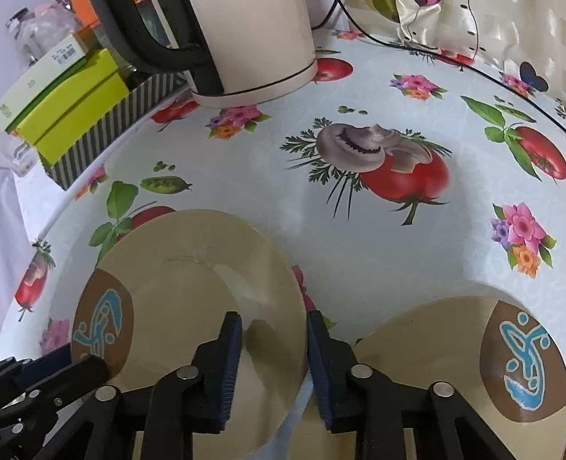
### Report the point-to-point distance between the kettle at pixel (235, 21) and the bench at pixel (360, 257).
approximately 20.4 centimeters

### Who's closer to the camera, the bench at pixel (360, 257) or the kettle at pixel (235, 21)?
the bench

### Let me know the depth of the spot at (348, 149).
approximately 18.7 centimeters

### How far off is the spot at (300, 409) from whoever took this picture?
approximately 10.9 centimeters

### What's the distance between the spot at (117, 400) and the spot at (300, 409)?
approximately 8.5 centimeters

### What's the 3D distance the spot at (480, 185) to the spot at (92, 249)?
approximately 30.0 centimeters

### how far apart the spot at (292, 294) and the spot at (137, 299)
approximately 9.3 centimeters

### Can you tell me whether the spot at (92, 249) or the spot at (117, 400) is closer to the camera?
the spot at (117, 400)

